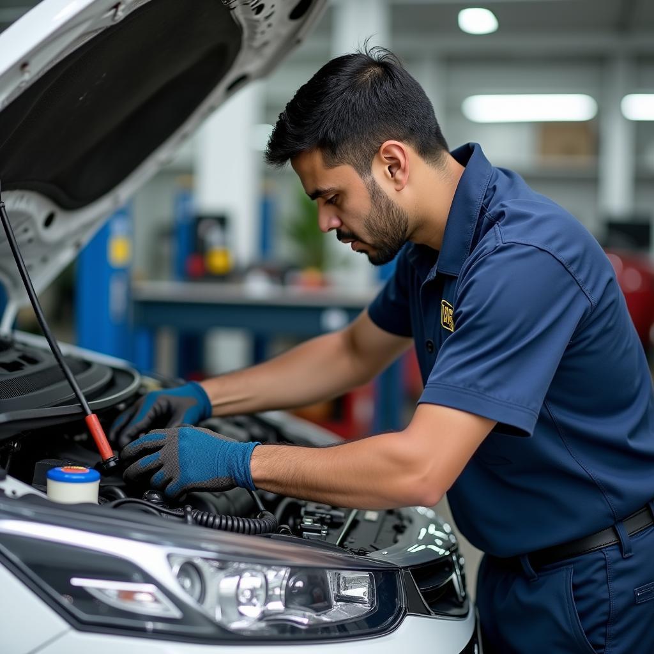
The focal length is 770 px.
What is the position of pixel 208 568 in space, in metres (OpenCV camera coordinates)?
(-0.14, 0.28, 0.91)

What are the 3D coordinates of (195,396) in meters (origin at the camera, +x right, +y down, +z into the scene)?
(-0.27, 0.14, 1.59)

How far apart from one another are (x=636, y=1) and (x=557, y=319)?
25.0 feet

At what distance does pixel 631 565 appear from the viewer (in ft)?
4.24

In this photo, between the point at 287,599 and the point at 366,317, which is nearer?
the point at 287,599

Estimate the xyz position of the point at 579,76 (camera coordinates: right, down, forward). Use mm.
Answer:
(3191, -3159, 9773)

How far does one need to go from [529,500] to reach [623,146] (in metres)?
9.16

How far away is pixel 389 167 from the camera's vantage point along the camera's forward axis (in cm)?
127

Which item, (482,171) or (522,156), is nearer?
(482,171)

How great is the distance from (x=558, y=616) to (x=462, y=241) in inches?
25.6

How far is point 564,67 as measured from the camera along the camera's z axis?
9.78 metres

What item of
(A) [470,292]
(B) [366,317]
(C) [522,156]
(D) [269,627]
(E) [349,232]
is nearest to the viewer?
(D) [269,627]

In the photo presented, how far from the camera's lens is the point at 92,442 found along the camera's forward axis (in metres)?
1.43

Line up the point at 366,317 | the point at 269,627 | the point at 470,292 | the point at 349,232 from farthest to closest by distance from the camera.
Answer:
the point at 366,317
the point at 349,232
the point at 470,292
the point at 269,627

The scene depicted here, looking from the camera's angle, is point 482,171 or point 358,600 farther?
point 482,171

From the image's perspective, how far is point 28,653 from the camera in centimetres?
86

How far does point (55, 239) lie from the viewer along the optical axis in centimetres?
184

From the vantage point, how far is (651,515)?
1.34 metres

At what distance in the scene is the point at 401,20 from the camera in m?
8.56

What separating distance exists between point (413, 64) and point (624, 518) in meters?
9.40

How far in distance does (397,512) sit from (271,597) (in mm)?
595

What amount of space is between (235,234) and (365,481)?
574cm

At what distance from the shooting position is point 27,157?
1.40 m
